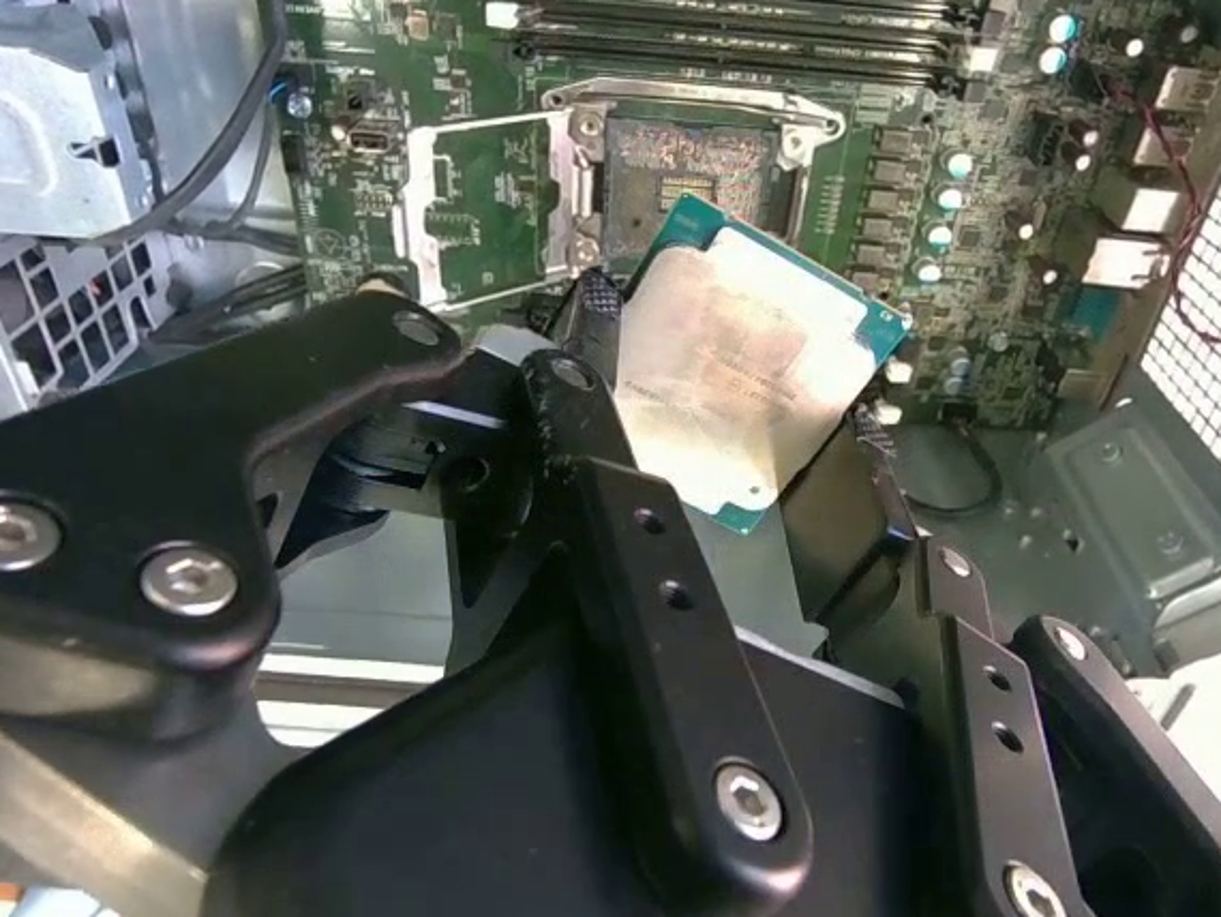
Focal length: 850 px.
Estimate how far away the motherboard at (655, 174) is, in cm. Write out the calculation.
Actual size ≈ 30.0 cm
Edges: (290, 174), (1170, 174)
Apparent size = 1170 − 290 = 880 px
Depth = focal length × actual size / apparent size = 850 × 30.0 / 880 = 29.0 cm
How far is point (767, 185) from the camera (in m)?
0.298
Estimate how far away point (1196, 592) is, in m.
0.229
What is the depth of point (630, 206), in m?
0.303
